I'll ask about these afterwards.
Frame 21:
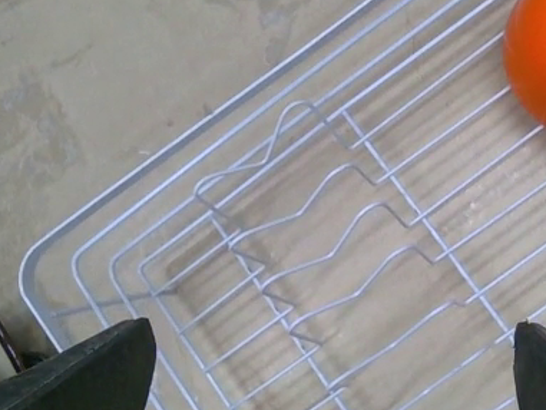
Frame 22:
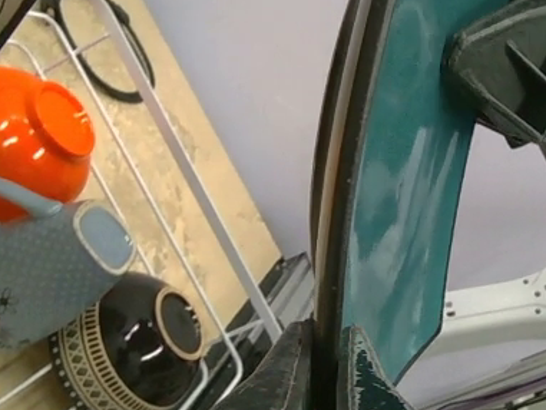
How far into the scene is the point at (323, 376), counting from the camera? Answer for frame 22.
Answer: The camera is 11.1 centimetres from the point at (323, 376).
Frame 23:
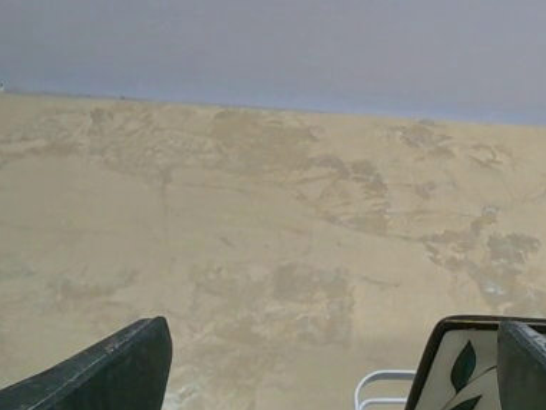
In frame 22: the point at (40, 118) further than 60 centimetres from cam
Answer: No.
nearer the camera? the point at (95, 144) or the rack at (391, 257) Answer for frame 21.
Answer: The rack at (391, 257) is closer to the camera.
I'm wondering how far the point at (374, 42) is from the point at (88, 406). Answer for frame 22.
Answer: It comes to 35.2 centimetres.
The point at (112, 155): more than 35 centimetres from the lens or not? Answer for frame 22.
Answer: Yes.
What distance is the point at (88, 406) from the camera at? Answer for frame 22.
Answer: It's 40.1 centimetres away.
